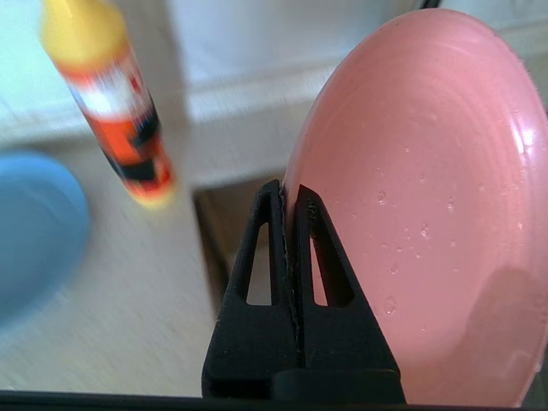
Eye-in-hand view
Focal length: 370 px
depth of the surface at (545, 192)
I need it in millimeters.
It's about 215 mm away.

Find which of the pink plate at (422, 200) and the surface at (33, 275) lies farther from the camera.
Probably the surface at (33, 275).

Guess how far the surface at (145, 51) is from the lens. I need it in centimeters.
About 38.2 cm.

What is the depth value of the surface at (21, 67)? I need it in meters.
Approximately 0.351 m.

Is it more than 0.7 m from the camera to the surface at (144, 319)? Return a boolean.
false

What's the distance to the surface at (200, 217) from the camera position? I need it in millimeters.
400 mm from the camera.

